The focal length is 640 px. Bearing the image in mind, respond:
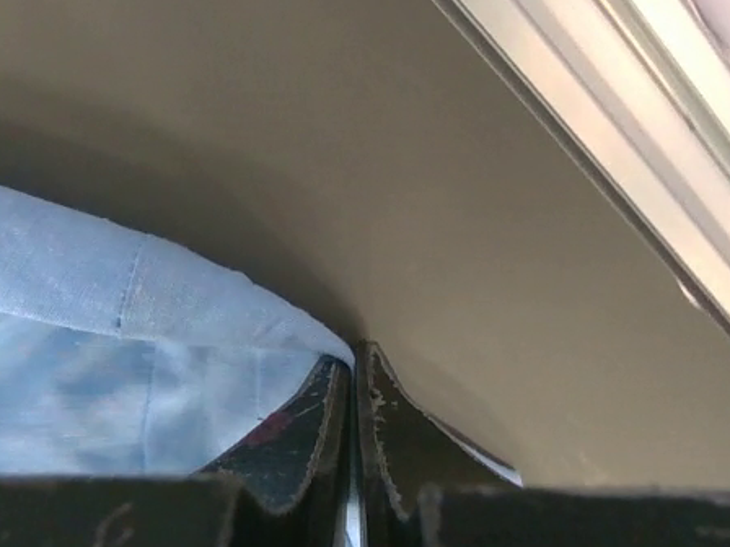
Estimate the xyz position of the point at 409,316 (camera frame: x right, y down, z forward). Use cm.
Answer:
(1.0, 1.0, 15.0)

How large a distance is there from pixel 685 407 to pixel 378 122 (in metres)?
0.116

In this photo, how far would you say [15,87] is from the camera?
11.7cm

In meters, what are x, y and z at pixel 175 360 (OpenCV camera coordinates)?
(-0.039, 0.018, 0.133)

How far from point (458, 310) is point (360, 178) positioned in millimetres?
40

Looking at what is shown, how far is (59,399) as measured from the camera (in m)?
0.130

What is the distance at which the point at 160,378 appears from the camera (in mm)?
134

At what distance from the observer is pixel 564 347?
6.25 inches

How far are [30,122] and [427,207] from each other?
8.1 centimetres

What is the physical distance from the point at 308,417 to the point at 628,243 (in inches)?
3.62

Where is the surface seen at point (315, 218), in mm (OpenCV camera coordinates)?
(-11, -12, 137)

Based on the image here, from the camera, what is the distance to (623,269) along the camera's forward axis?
0.151 metres

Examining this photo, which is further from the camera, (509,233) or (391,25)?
(509,233)

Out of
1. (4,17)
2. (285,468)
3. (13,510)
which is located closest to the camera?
(13,510)

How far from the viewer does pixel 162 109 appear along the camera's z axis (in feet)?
0.403

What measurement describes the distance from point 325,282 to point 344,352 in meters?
0.018

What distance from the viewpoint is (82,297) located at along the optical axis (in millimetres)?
117

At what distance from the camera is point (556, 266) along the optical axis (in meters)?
0.148

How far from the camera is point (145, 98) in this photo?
121 mm

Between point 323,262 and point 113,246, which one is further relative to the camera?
point 323,262

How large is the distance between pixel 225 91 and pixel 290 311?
0.046 meters

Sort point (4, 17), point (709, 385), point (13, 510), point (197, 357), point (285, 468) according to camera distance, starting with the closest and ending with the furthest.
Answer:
point (13, 510) < point (285, 468) < point (4, 17) < point (197, 357) < point (709, 385)
